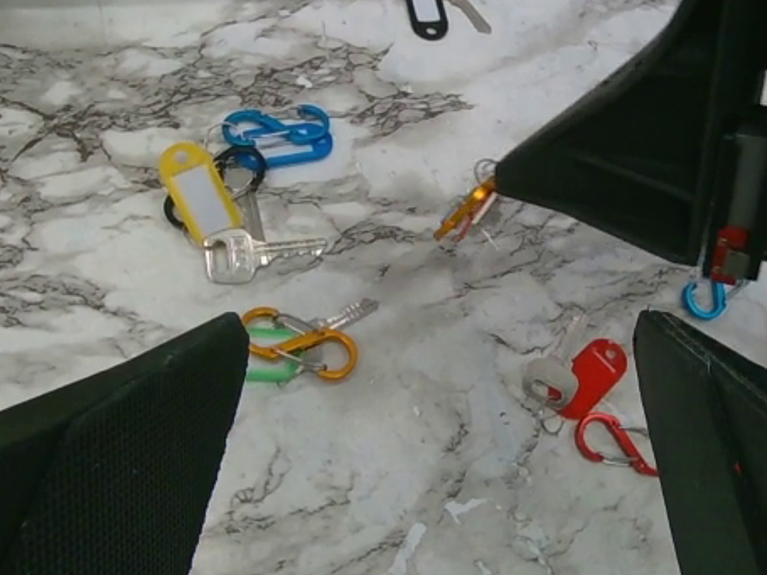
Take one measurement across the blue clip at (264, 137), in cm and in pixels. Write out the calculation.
True size ~ 4.9 cm
Opposite edges: (227, 141), (330, 132)
Size in the image = sqrt((330 - 227)**2 + (141 - 132)**2) = 103 px
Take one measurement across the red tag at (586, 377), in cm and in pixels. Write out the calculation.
True size ~ 2.0 cm
Opposite edges: (573, 365), (604, 393)
Size in the image = sqrt((604 - 573)**2 + (393 - 365)**2) = 42 px
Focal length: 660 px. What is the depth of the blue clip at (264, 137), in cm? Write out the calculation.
Distance = focal length * true size / size in the image = 660 * 4.9 / 103 = 31.4 cm
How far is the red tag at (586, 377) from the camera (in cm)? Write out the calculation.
Distance = focal length * true size / size in the image = 660 * 2.0 / 42 = 31.4 cm
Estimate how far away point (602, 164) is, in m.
0.215
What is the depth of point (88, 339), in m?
0.264
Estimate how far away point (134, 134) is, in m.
0.306
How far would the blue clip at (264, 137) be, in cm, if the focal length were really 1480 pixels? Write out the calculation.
Distance = focal length * true size / size in the image = 1480 * 4.9 / 103 = 70.4 cm
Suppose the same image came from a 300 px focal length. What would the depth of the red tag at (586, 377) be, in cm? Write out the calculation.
Distance = focal length * true size / size in the image = 300 * 2.0 / 42 = 14.3 cm
